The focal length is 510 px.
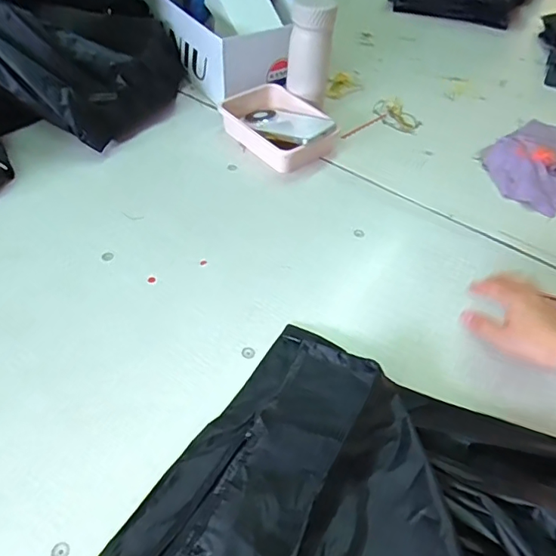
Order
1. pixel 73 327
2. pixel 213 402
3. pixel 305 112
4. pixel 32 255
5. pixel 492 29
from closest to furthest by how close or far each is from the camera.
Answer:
pixel 213 402 → pixel 73 327 → pixel 32 255 → pixel 305 112 → pixel 492 29

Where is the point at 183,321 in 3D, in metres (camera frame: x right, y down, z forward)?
(-0.107, 0.049, 0.568)

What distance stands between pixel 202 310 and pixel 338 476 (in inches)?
9.50

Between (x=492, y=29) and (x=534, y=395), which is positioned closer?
(x=534, y=395)

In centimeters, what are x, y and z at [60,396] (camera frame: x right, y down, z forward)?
(-21.4, 11.7, 49.8)

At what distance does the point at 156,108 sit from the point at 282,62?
0.739ft

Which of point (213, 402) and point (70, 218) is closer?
point (213, 402)

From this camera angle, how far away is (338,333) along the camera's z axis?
564mm

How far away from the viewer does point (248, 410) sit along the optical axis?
0.487 m

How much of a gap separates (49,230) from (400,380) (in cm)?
46.6

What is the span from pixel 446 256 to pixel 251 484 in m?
0.390

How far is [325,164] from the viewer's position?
772 mm

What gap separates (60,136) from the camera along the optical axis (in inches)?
30.03

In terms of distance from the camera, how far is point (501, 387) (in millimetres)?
531

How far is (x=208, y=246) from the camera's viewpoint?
0.641 metres

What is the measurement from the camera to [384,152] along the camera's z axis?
81.0cm

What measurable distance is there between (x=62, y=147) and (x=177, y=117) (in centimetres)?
20.0

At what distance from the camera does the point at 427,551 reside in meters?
0.387

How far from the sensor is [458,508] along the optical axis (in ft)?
1.348

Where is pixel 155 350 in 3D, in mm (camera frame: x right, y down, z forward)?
(-131, 78, 541)

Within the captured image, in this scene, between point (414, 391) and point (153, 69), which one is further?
point (153, 69)

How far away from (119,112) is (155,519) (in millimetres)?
585

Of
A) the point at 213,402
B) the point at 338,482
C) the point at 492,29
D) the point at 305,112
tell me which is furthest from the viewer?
the point at 492,29
